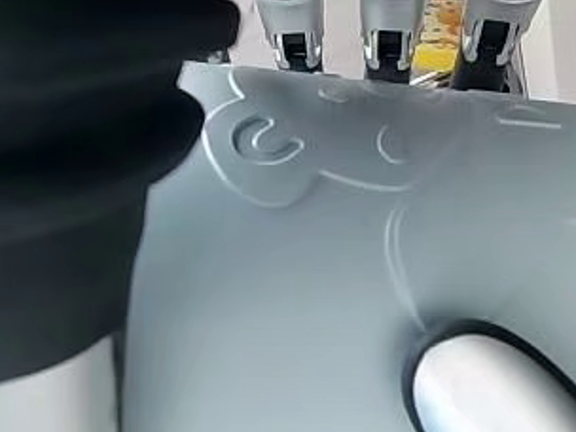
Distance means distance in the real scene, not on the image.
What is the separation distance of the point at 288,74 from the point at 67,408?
0.068 meters

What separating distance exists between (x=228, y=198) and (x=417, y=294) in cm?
3.9

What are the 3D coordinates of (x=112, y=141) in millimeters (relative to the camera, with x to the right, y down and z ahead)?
(-19, -8, 66)

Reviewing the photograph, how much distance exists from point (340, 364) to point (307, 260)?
1.9 centimetres

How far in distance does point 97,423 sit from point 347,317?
43 millimetres

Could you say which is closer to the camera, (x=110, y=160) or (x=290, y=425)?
(x=110, y=160)

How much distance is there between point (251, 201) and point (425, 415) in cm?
4.7

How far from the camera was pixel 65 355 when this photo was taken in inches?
3.09

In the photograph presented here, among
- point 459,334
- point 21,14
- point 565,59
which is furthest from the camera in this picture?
point 565,59

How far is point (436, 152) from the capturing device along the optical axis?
113 millimetres

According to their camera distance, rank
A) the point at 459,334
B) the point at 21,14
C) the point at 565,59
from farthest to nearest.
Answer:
the point at 565,59 > the point at 459,334 > the point at 21,14

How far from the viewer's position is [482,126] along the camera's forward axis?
0.383 ft

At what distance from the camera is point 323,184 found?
109mm

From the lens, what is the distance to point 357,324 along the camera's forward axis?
106 millimetres

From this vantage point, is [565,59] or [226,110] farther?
[565,59]

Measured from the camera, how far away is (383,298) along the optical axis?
10.7 cm

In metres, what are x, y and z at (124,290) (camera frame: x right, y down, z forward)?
(-0.022, 0.010, 0.082)

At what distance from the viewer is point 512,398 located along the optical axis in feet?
0.314

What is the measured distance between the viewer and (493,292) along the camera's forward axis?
0.365 feet

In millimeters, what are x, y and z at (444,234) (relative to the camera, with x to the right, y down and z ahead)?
(30, 3, 111)

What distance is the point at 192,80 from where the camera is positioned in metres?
0.107

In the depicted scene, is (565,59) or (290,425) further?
(565,59)

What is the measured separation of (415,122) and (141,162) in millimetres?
64
